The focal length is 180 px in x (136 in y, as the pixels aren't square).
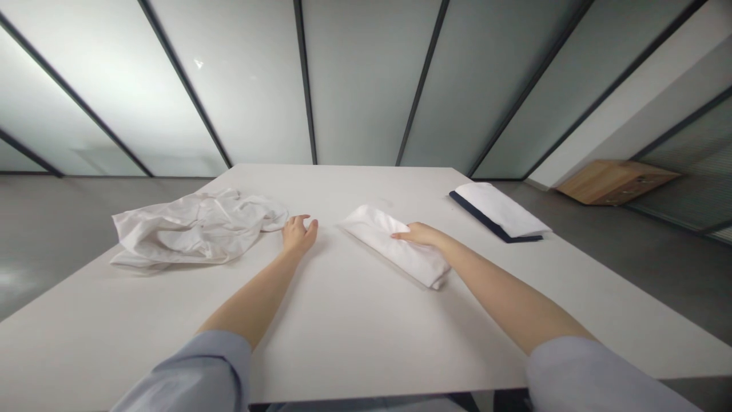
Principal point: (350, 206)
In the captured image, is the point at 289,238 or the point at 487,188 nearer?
the point at 289,238

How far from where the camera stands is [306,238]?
412 millimetres

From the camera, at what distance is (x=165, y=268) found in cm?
39.2

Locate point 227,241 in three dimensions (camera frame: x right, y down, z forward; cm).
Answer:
(-29.8, 11.1, 43.0)

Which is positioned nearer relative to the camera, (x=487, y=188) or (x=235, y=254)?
(x=235, y=254)

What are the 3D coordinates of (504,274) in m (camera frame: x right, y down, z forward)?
(0.255, 0.147, 0.293)

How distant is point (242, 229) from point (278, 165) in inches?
20.81

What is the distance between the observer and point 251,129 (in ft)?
5.89

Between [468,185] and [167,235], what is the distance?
89.7cm

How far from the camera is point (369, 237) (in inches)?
18.21

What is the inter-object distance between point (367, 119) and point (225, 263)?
6.355 feet

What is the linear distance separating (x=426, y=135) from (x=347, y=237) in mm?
2044

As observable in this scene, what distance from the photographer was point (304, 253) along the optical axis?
1.339 ft

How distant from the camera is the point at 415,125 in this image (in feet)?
6.09

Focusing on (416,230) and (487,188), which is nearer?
(416,230)

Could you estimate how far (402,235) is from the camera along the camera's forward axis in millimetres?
440

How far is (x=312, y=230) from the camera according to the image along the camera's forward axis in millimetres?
427

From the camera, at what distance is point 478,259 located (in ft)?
1.05

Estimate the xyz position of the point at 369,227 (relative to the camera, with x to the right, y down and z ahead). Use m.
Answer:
(0.053, 0.073, 0.482)

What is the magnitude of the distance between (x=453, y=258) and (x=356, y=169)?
2.130 ft

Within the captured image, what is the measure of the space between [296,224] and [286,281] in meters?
0.16
